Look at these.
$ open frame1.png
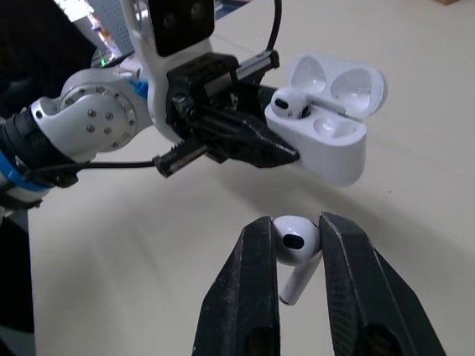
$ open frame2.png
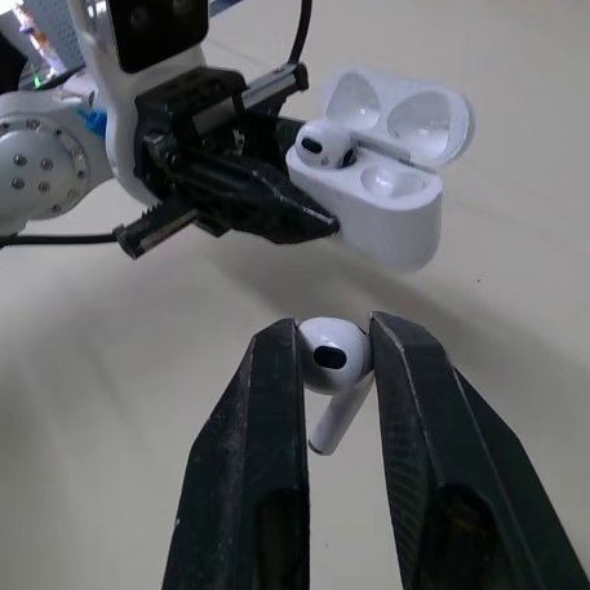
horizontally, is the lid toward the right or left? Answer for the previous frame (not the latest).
right
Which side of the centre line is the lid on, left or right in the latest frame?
right
